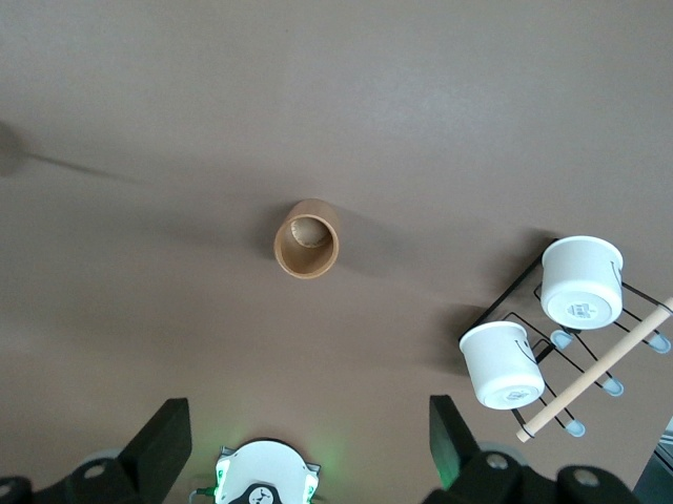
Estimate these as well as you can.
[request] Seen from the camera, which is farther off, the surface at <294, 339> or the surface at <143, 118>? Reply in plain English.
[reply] For the surface at <294, 339> versus the surface at <143, 118>, the deeper object is the surface at <294, 339>.
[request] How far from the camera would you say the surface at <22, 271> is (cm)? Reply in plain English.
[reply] The depth of the surface at <22, 271> is 64.6cm.
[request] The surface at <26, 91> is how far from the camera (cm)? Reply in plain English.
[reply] From the lens, the surface at <26, 91> is about 56.5cm away.
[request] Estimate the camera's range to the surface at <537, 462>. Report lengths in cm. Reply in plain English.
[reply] The camera is separated from the surface at <537, 462> by 74.0cm.
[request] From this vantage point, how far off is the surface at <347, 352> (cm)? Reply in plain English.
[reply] Measured from the camera, the surface at <347, 352> is 68.0cm away.
